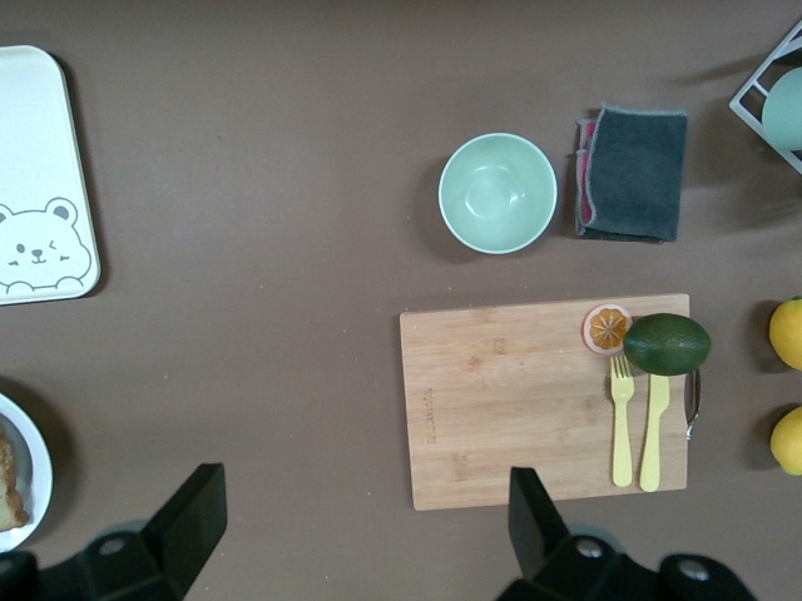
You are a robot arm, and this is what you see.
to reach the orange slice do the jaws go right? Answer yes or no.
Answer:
yes
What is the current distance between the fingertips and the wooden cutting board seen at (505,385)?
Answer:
0.413 m
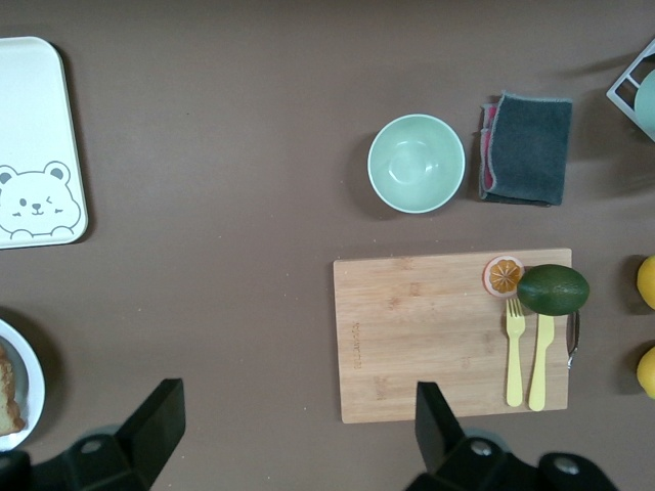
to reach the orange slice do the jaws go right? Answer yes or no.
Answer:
yes
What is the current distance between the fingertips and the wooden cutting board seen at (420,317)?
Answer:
0.411 m
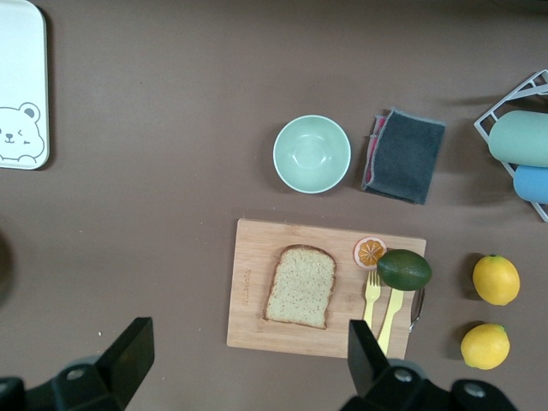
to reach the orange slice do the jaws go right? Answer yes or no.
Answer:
yes
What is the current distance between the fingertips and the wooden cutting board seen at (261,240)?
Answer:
0.411 m
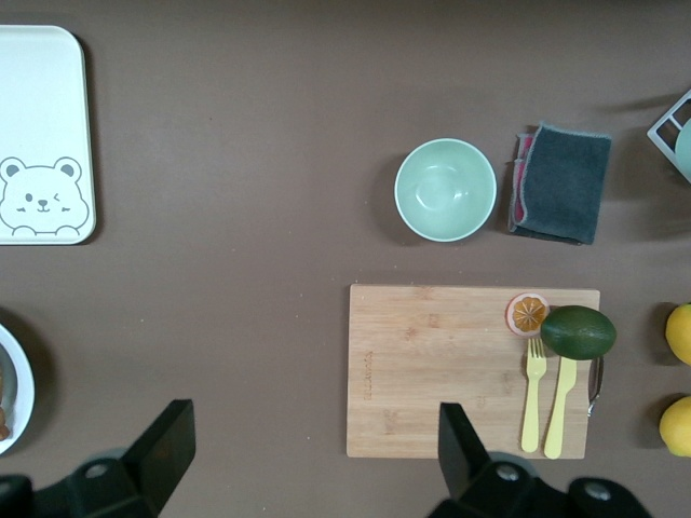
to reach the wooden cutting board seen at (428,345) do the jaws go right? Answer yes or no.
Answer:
yes
